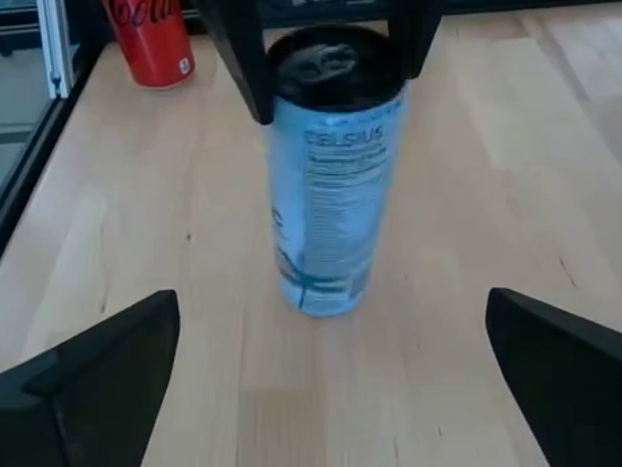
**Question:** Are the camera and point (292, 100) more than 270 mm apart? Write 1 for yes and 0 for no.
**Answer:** 0

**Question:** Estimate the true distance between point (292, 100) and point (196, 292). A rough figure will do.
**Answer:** About 177 mm.

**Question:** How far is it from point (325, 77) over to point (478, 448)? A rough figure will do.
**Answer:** About 196 mm.

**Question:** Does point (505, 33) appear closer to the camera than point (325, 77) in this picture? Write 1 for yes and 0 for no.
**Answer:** 0

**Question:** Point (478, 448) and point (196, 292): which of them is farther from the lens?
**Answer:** Point (196, 292).

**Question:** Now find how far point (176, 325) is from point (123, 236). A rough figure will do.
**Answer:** About 247 mm.

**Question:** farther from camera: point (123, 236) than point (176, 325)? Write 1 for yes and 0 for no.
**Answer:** 1

